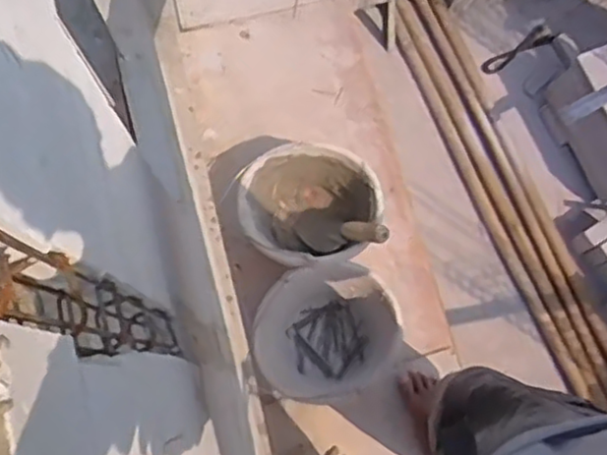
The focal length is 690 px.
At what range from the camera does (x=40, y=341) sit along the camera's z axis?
608mm

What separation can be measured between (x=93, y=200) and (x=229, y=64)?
0.57m

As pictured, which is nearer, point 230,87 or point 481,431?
point 481,431

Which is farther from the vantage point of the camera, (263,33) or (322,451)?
(263,33)

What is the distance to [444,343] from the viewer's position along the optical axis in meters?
1.32

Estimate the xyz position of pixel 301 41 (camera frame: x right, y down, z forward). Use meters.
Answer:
(-0.004, -0.398, 1.461)

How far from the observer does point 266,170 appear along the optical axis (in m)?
1.28

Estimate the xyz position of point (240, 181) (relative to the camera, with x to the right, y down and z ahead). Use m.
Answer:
(-0.112, -0.083, 1.234)

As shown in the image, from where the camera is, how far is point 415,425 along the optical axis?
4.255ft

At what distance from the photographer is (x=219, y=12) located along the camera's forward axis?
150.9 cm

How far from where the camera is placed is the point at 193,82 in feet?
4.79

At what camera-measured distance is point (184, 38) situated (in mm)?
1436

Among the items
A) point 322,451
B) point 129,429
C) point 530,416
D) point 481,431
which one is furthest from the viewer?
point 322,451

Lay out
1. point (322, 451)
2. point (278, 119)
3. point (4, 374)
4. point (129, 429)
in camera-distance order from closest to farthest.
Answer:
point (4, 374) < point (129, 429) < point (322, 451) < point (278, 119)

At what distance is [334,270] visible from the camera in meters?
1.22

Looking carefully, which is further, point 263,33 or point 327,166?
point 263,33

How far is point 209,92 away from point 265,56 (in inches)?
5.66

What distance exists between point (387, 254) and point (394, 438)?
34.6cm

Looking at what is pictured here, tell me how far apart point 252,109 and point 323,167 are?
0.829 ft

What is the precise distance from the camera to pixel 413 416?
1.30 m

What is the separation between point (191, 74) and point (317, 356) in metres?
0.65

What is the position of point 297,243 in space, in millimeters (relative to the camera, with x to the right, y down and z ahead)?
(-11, 30, 1337)

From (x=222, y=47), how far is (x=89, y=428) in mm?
995
